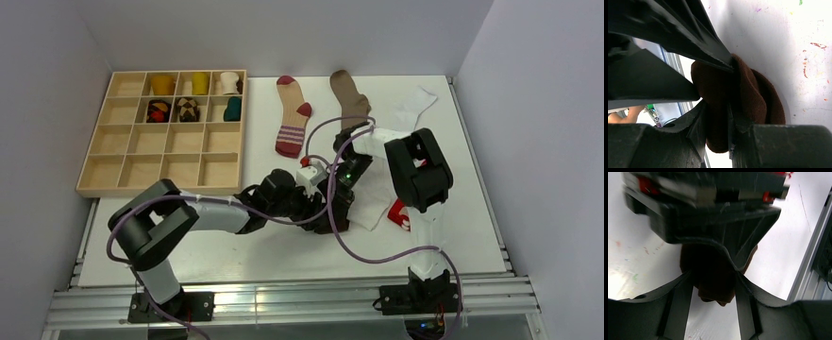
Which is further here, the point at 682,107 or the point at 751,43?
the point at 682,107

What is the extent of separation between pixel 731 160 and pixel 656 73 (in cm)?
18.7

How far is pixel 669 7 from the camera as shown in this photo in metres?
0.075

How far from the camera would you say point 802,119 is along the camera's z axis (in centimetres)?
10.5

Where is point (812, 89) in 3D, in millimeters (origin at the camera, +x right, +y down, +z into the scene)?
(61, 4, 93)

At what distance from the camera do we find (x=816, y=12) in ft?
0.257

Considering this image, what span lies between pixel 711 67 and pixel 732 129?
0.063 metres

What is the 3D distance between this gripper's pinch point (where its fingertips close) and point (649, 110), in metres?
0.799

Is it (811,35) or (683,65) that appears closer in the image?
(811,35)

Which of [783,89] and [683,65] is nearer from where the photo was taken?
[783,89]

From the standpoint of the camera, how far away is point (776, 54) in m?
0.105

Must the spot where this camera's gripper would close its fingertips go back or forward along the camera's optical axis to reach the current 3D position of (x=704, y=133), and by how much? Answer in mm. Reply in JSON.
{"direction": "back", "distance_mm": 35}

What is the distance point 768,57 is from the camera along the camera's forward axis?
111 millimetres

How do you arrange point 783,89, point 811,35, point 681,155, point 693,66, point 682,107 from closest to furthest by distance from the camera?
point 681,155 → point 811,35 → point 783,89 → point 693,66 → point 682,107

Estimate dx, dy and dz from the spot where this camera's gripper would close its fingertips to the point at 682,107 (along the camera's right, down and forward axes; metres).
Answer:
(-0.092, 0.040, 0.181)

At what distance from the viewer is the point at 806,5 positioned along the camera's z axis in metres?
0.081

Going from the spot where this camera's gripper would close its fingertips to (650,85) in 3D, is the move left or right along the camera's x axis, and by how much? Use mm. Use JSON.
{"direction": "left", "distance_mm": 48}

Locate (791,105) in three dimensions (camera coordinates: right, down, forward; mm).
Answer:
(55, 18, 108)

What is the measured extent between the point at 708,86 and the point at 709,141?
0.169 feet

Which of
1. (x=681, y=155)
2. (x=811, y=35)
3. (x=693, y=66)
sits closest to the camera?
(x=681, y=155)

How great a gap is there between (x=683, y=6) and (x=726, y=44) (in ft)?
0.238

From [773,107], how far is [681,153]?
0.079 m

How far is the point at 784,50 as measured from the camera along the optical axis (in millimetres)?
99

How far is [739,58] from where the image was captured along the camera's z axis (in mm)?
116

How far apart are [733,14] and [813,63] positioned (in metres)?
0.080

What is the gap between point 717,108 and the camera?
12.3 centimetres

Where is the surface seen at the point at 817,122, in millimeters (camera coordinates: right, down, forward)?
(67, 27, 97)
